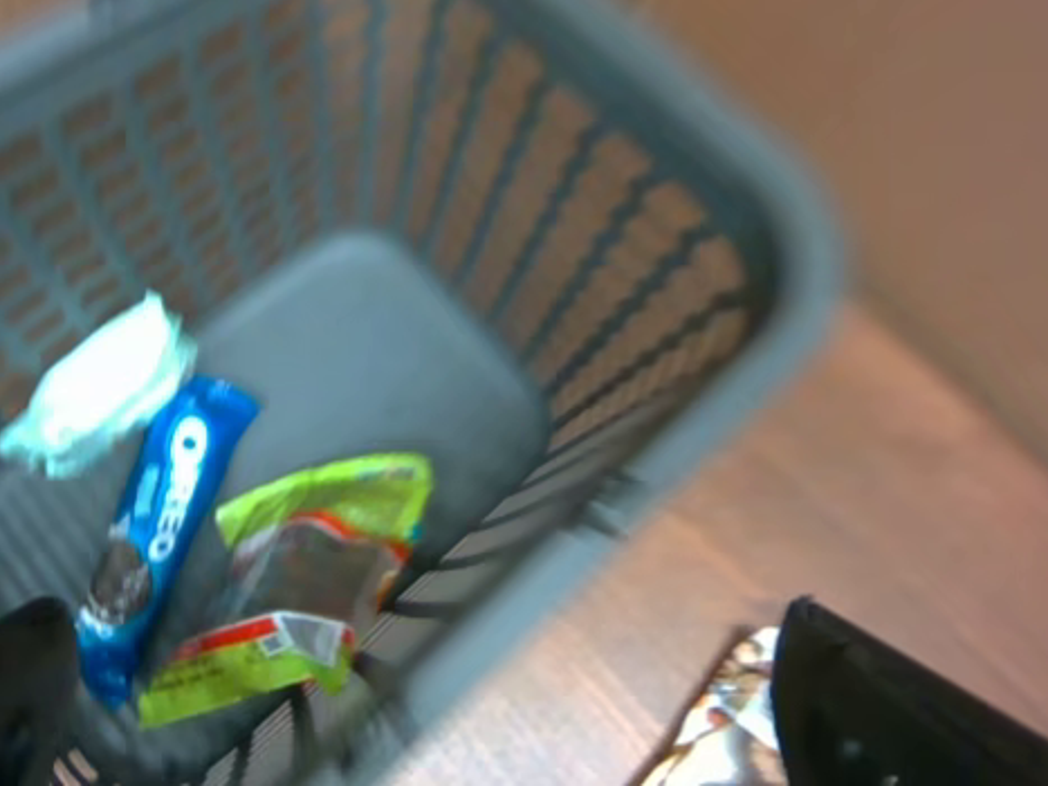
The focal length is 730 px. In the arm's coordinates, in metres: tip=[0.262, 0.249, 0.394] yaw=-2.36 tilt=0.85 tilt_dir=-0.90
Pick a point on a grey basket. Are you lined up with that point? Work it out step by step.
Grey basket: pixel (225, 124)
Where the gripper would land if it went straight down: (340, 670)
Gap right in the image ≈ -0.072 m
Gap up in the image ≈ 0.261 m
Image right, in the arm's axes = (cos(yaw), sin(yaw)) = (cos(-2.36), sin(-2.36)) = (-0.710, -0.704)
Image up, in the arm's axes = (-sin(yaw), cos(yaw)) = (0.704, -0.710)
Move = gap right × image right + gap up × image up = -0.072 × (-0.710, -0.704) + 0.261 × (0.704, -0.710) = (0.235, -0.135) m
Goal = tip + move = (0.262, 0.249) + (0.235, -0.135) = (0.497, 0.114) m
Distance to move = √(0.235² + (-0.135)²) = 0.271 m
Lined up (within 0.02 m)? 0.271 ≥ 0.02, so no
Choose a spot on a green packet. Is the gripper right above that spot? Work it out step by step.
Green packet: pixel (319, 528)
Where the gripper would land if it went straight down: (340, 670)
Gap right in the image ≈ -0.014 m
Gap up in the image ≈ 0.074 m
Image right, in the arm's axes = (cos(yaw), sin(yaw)) = (cos(-2.36), sin(-2.36)) = (-0.710, -0.704)
Image up, in the arm's axes = (-sin(yaw), cos(yaw)) = (0.704, -0.710)
Move = gap right × image right + gap up × image up = -0.014 × (-0.710, -0.704) + 0.074 × (0.704, -0.710) = (0.062, -0.043) m
Goal = tip + move = (0.262, 0.249) + (0.062, -0.043) = (0.324, 0.206) m
Distance to move = √(0.062² + (-0.043)²) = 0.075 m
Lined up (within 0.02 m)? 0.075 ≥ 0.02, so no
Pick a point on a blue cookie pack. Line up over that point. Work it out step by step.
Blue cookie pack: pixel (205, 416)
Where the gripper would land if it went straight down: (340, 670)
Gap right in the image ≈ -0.088 m
Gap up in the image ≈ 0.149 m
Image right, in the arm's axes = (cos(yaw), sin(yaw)) = (cos(-2.36), sin(-2.36)) = (-0.710, -0.704)
Image up, in the arm's axes = (-sin(yaw), cos(yaw)) = (0.704, -0.710)
Move = gap right × image right + gap up × image up = -0.088 × (-0.710, -0.704) + 0.149 × (0.704, -0.710) = (0.167, -0.044) m
Goal = tip + move = (0.262, 0.249) + (0.167, -0.044) = (0.429, 0.205) m
Distance to move = √(0.167² + (-0.044)²) = 0.173 m
Lined up already (within 0.02 m)? 0.173 ≥ 0.02, so no
